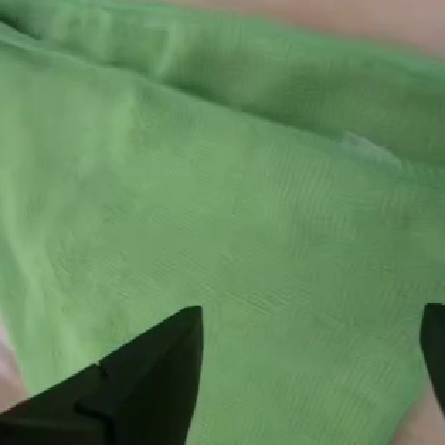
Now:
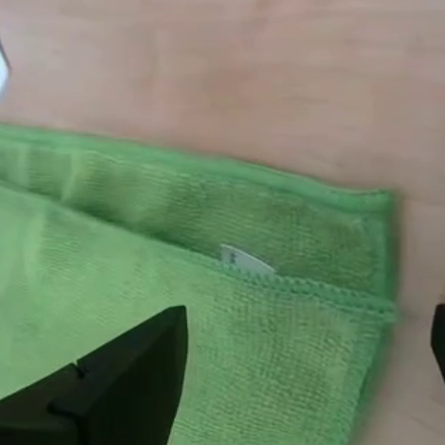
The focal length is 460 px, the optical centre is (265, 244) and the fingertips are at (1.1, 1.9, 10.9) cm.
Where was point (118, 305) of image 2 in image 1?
[222, 188]
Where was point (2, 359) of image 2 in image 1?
[93, 237]
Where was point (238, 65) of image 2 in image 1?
out of view
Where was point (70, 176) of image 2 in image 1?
[165, 50]
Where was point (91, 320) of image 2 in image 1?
[191, 204]
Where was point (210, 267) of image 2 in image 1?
[330, 152]
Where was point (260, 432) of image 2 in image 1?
[367, 322]
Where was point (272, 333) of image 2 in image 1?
[401, 218]
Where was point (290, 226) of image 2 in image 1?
[433, 113]
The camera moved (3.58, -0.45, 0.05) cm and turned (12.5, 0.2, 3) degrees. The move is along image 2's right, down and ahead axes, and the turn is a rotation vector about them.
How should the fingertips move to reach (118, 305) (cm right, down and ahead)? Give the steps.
Same point in image 1: (222, 188)
Lens distortion: small
Without the rotation = (222, 188) rotated by (-12.5, -0.2, -3) degrees = (220, 291)
Disparity in x = 220 - 118 = 102 px
Pixels from centre = 220 - 265 = -45 px
Depth = (focal length × move right - pixels from centre × move ahead) / disparity = (460 × 3.58 - (-45) × 0.05) / 102 = (1646.8 - (-2.25)) / 102 = 1649.05 / 102 = 16.2 cm
Right of the camera = (x - centre x) × depth / focal length = (118 - 265) × 16.2 / 460 = -5.2 cm
Down from the camera = (y - centre y) × depth / focal length = (305 - 244) × 16.2 / 460 = 2.1 cm
Offset = (right, down, depth) - fingertips = (-5.2, 2.1, 16.2) - (1.1, 1.9, 10.9) = (-6.3, 0.2, 5.3) cm
Would the fingertips close on that exact spot? no
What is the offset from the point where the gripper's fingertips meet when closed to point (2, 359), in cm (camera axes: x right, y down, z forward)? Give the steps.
Same point in image 1: (93, 237)
Lens distortion: small
Without the rotation = (93, 237) rotated by (-12.5, -0.2, -3) degrees = (90, 348)
Disparity in x = 90 - 2 = 88 px
Pixels from centre = 90 - 265 = -175 px
Depth = (focal length × move right - pixels from centre × move ahead) / disparity = (460 × 3.58 - (-175) × 0.05) / 88 = (1646.8 - (-8.75)) / 88 = 1655.55 / 88 = 18.8 cm
Right of the camera ≈ -10.9 cm
Down from the camera ≈ 4.8 cm
Offset = (right, down, depth) - fingertips = (-10.9, 4.8, 18.8) - (1.1, 1.9, 10.9) = (-12.0, 2.9, 7.9) cm
Would the fingertips close on that exact spot? no
